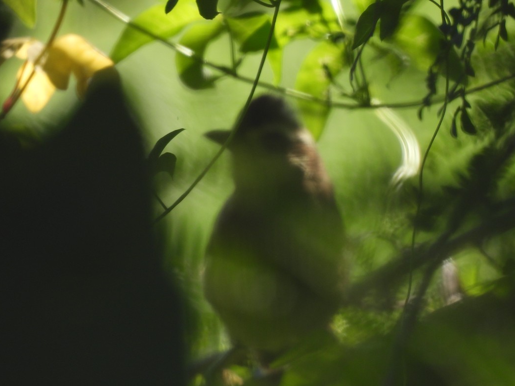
Looking at the bird @ x=275, y=234, how wide is it? -> In reality, the bird @ x=275, y=234 is 6.4 cm wide.
Work out which of the yellow leaf @ x=48, y=65 and the bird @ x=275, y=234 is closer to the camera. -> The nearer to the camera, of the yellow leaf @ x=48, y=65 and the bird @ x=275, y=234, is the yellow leaf.
Checking: how far is the green leaf @ x=319, y=82 from my camera right now? -> The camera depth at the green leaf @ x=319, y=82 is 35.2 cm.
